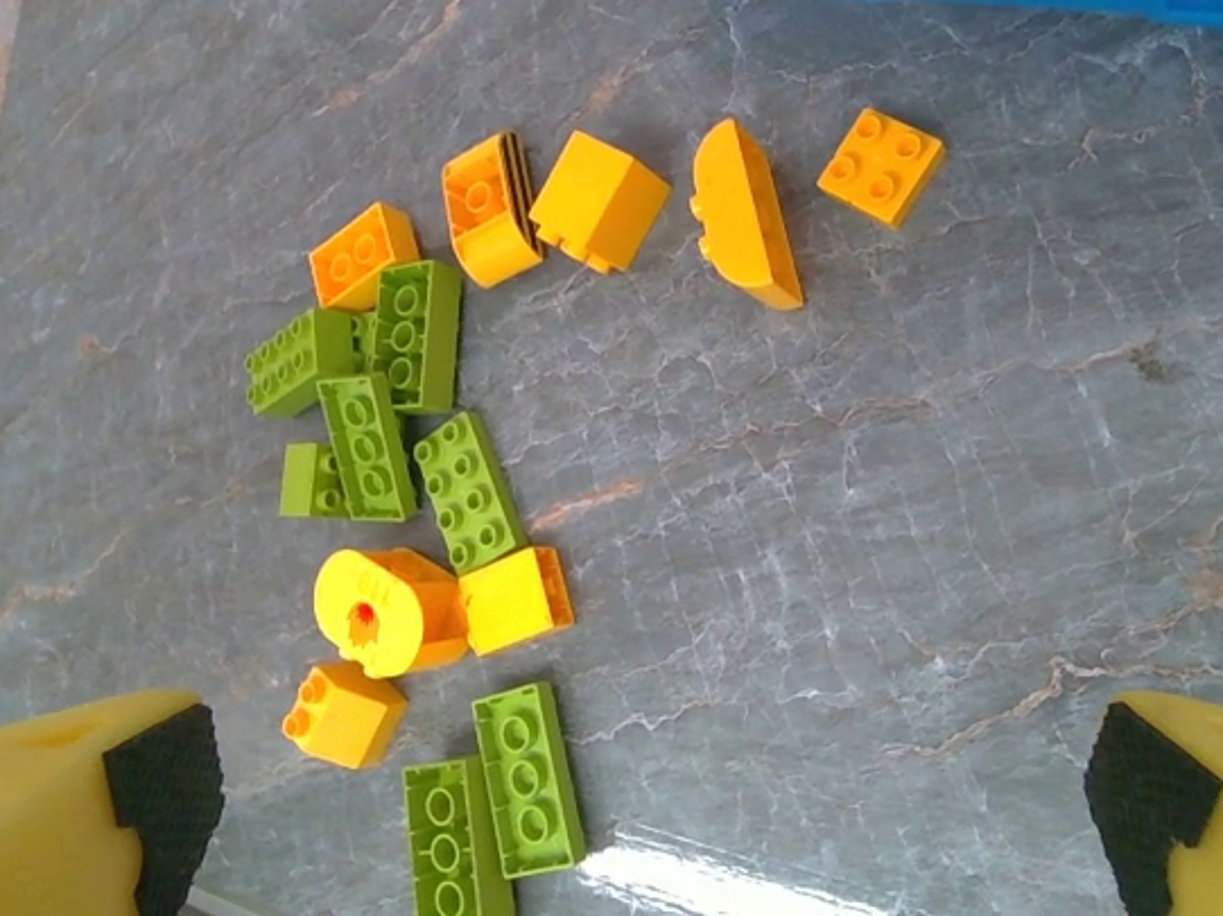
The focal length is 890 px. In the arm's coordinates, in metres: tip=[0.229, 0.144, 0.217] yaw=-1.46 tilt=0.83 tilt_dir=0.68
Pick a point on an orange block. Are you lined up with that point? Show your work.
Orange block: pixel (376, 240)
Spot straight below the gripper: (995, 636)
Offset right in the image ≈ -0.246 m
Offset up in the image ≈ 0.168 m
Image right, in the arm's axes = (cos(yaw), sin(yaw)) = (cos(-1.46), sin(-1.46)) = (0.111, -0.994)
Image up, in the arm's axes = (-sin(yaw), cos(yaw)) = (0.994, 0.111)
Move = offset right × image right + offset up × image up = -0.246 × (0.111, -0.994) + 0.168 × (0.994, 0.111) = (0.140, 0.263) m
Goal = tip + move = (0.229, 0.144) + (0.140, 0.263) = (0.369, 0.407) m
Length of the move = √(0.140² + 0.263²) = 0.298 m
Lined up (within 0.02 m)? 0.298 ≥ 0.02, so no
